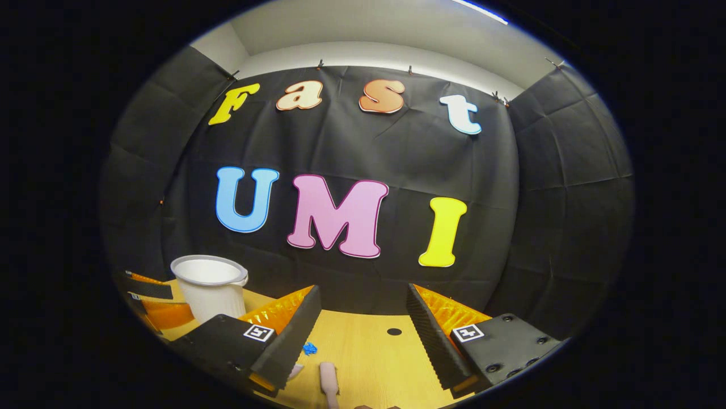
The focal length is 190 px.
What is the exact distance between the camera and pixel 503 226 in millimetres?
638

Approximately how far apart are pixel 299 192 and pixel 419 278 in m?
0.59

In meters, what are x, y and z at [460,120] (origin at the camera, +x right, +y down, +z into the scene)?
(0.482, -0.499, 0.712)

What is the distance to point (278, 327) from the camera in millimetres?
70

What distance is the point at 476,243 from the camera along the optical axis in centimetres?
63.9

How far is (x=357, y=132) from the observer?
0.69 meters

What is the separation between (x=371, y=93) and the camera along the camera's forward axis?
28.60 inches

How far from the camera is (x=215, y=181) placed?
62.2cm

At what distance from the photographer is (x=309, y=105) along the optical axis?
2.275 feet

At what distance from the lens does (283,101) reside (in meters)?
0.69

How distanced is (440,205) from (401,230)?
0.625 ft

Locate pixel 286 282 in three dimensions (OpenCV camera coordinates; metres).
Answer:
(-0.303, 0.324, 0.613)

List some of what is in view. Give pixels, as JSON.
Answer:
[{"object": "broom", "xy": [328, 379]}]

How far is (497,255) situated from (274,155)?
3.559 feet

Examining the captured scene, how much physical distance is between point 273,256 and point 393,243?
1.511 feet
